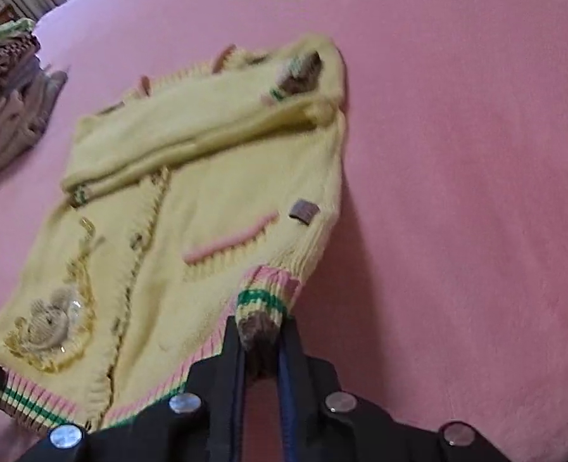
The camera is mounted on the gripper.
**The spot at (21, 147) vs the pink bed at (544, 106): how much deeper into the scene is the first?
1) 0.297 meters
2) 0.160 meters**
1

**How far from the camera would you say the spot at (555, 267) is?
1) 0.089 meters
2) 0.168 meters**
2

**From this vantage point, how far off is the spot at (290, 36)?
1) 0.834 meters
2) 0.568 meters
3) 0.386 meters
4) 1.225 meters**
3

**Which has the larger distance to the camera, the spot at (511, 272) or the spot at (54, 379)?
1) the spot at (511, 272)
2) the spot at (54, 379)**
2

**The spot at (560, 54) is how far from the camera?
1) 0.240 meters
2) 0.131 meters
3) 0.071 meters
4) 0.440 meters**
1

